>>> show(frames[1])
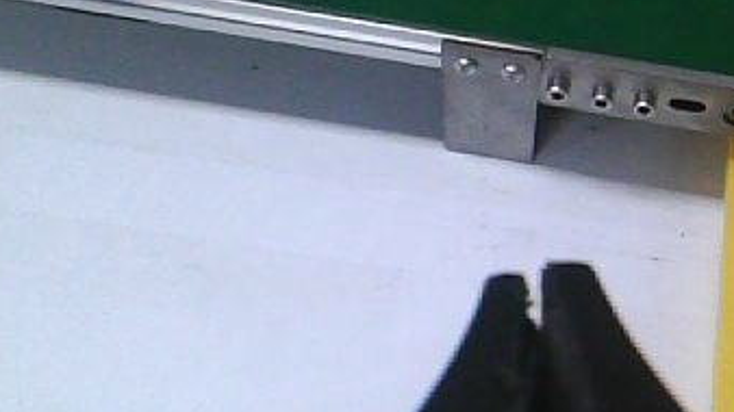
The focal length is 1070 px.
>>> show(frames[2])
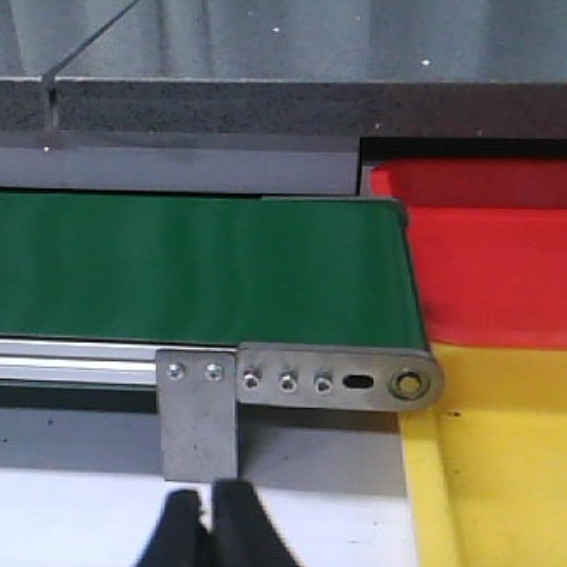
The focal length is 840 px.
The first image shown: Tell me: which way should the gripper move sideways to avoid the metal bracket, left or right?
right
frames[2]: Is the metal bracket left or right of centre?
left
